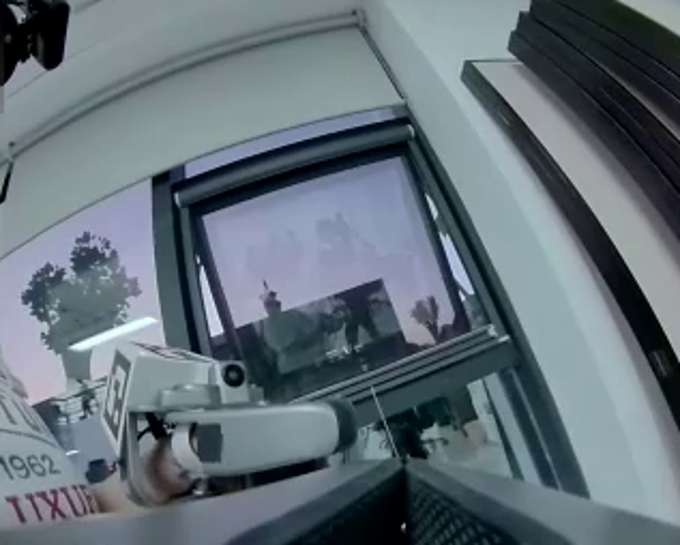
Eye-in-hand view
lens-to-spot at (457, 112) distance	79.2 centimeters.
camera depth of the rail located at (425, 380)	79.9 centimeters.
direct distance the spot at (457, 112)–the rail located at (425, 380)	72.7 centimeters.
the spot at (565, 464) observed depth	65.6 centimeters.
